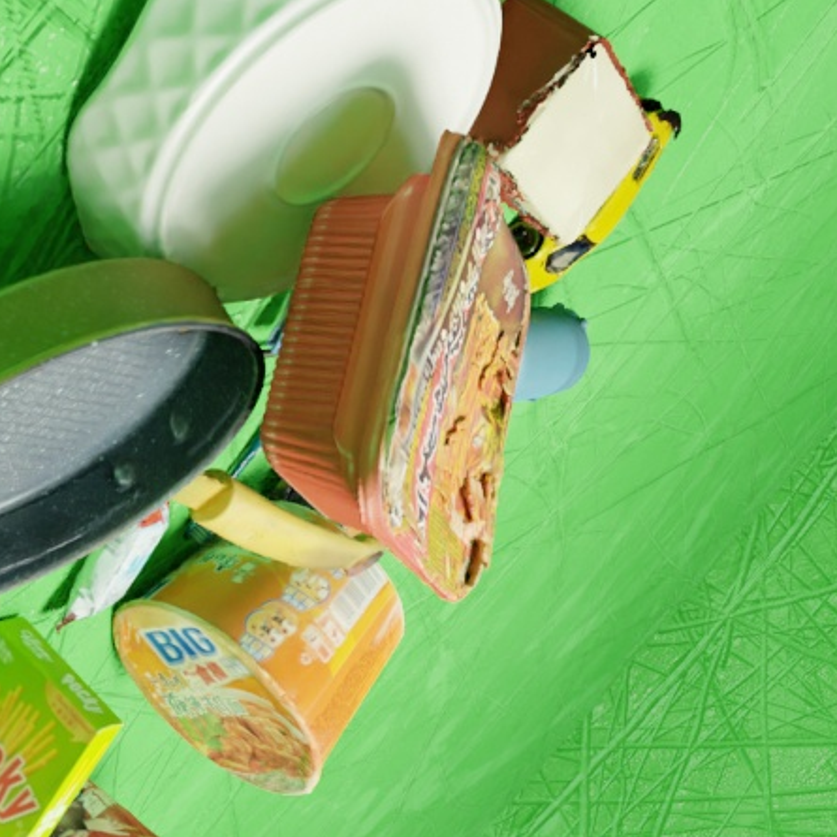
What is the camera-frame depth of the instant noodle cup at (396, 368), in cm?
73.1
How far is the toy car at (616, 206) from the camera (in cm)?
107.6
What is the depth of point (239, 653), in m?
0.95
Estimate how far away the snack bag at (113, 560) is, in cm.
91.0
